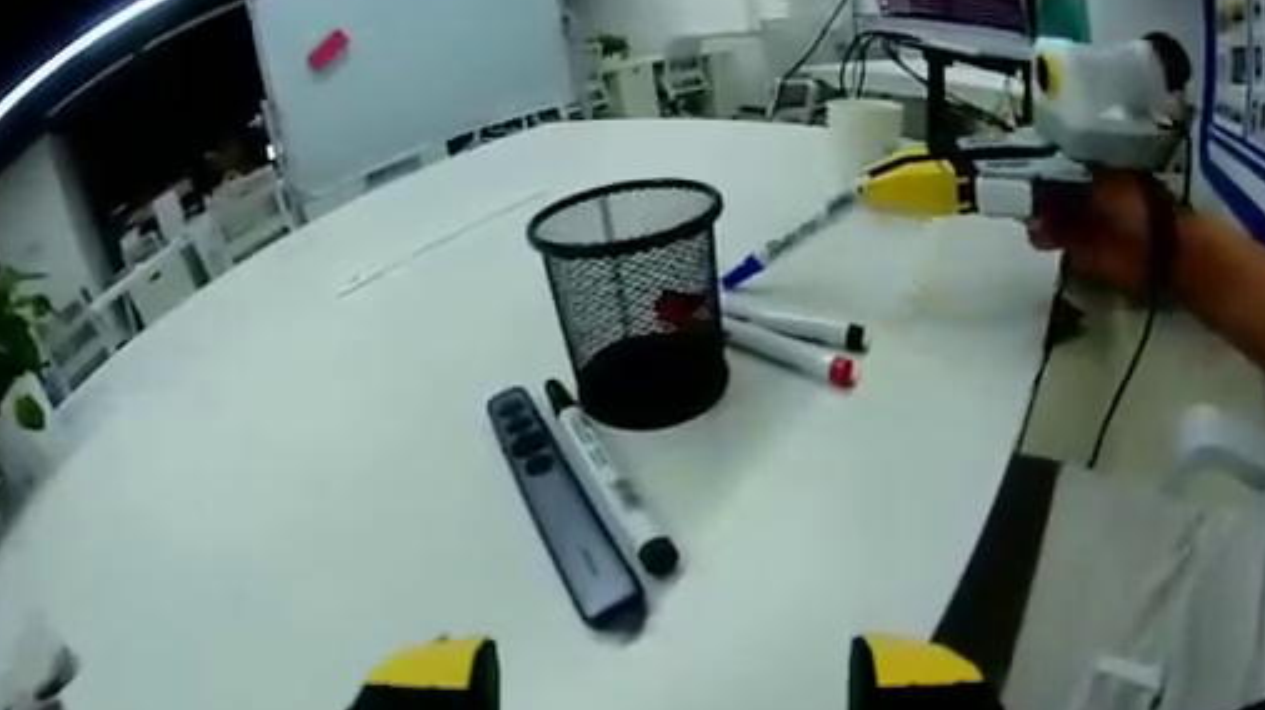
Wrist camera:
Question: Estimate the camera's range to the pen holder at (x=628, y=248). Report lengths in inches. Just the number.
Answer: 7.7

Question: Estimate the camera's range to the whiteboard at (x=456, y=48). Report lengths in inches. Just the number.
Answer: 44.3

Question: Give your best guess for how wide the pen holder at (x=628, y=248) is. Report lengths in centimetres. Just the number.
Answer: 7.3

